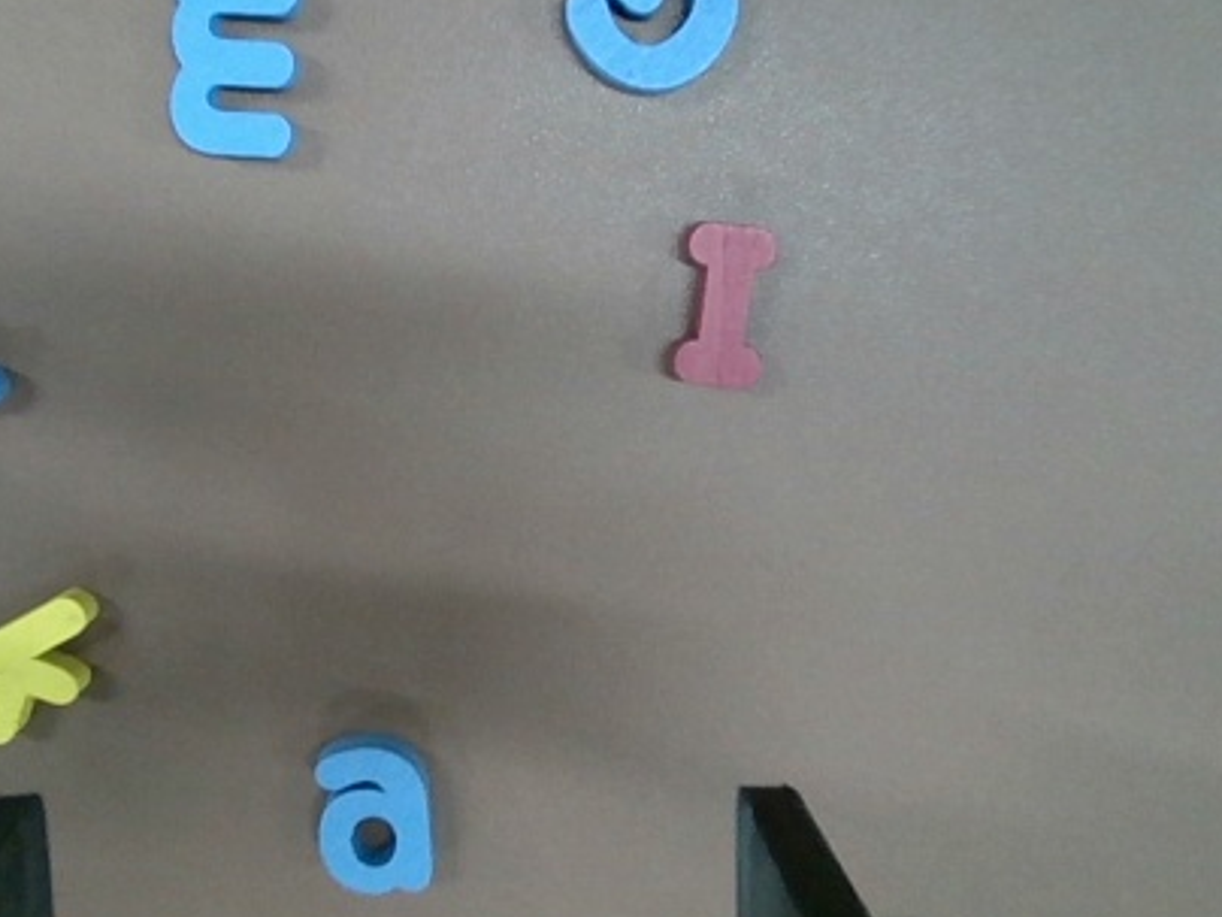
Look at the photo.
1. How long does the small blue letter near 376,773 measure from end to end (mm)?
35 mm
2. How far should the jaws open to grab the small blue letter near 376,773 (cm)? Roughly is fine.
2 cm
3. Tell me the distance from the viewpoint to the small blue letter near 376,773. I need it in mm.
245 mm
